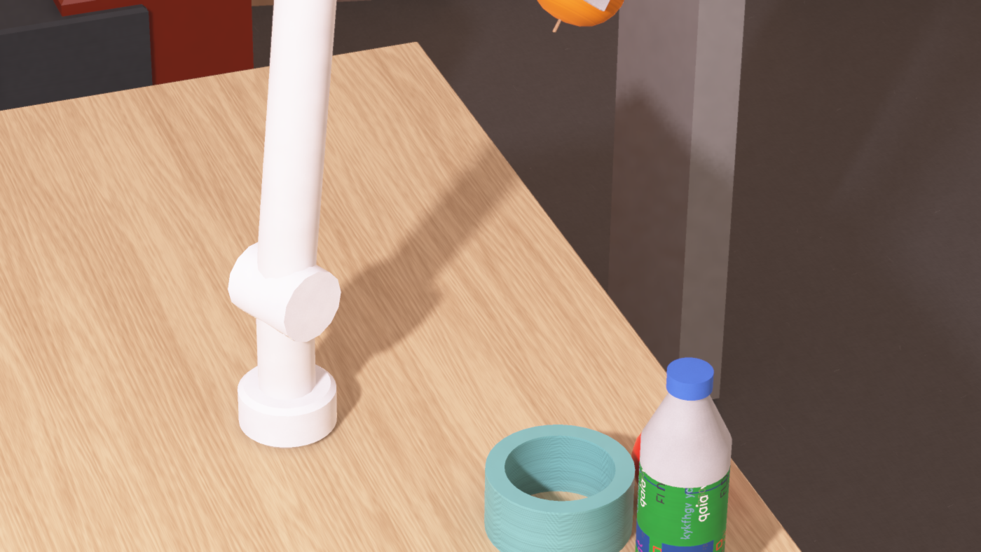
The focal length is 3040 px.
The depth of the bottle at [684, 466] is 6.4 feet.
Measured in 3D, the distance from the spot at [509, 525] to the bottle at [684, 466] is 0.5 feet.
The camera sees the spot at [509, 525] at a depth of 6.7 feet.
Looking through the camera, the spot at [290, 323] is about 6.9 feet away.
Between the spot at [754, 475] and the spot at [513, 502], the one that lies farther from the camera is the spot at [754, 475].
